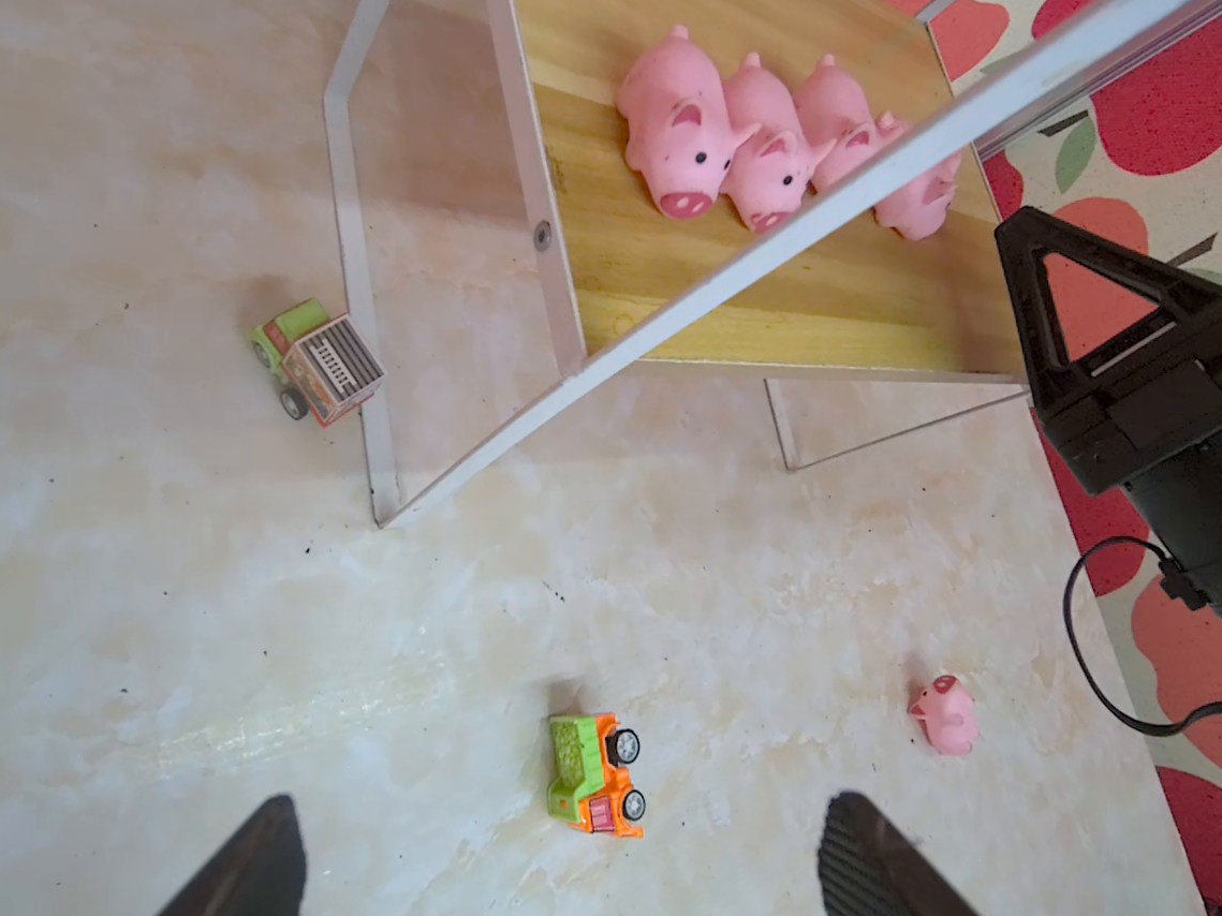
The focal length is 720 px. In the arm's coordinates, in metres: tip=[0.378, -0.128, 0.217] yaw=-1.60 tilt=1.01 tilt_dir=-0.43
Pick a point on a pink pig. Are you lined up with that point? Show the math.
Pink pig: at (686, 141)
Where the gripper would land, going straight down: (247, 791)
Error right in the picture ≈ 0.053 m
Error up in the picture ≈ 0.154 m
Picture right, in the arm's axes = (cos(yaw), sin(yaw)) = (cos(-1.60), sin(-1.60)) = (-0.029, -1.000)
Picture up, in the arm's axes = (-sin(yaw), cos(yaw)) = (1.000, -0.029)
Move = error right · picture right + error up · picture up = 0.053 · (-0.029, -1.000) + 0.154 · (1.000, -0.029) = (0.152, -0.057) m
Target = tip + move = (0.378, -0.128) + (0.152, -0.057) = (0.530, -0.185) m
Distance to move = √(0.152² + (-0.057)²) = 0.162 m
Lined up (within 0.02 m)? 0.162 ≥ 0.02, so no
